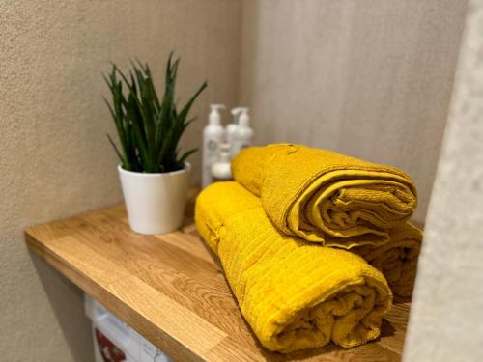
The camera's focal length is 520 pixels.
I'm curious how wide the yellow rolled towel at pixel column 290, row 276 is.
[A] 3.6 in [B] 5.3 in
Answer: [B] 5.3 in
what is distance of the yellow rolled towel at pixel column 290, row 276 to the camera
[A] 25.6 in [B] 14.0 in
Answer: [A] 25.6 in
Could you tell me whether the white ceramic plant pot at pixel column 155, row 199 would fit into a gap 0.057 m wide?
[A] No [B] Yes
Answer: [A] No
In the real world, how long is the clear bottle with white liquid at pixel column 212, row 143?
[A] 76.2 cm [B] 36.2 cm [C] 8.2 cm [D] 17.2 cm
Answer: [D] 17.2 cm
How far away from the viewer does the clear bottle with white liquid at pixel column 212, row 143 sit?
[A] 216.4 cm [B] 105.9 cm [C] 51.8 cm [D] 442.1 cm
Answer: [B] 105.9 cm
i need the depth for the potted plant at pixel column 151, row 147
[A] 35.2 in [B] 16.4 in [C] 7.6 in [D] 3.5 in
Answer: [A] 35.2 in
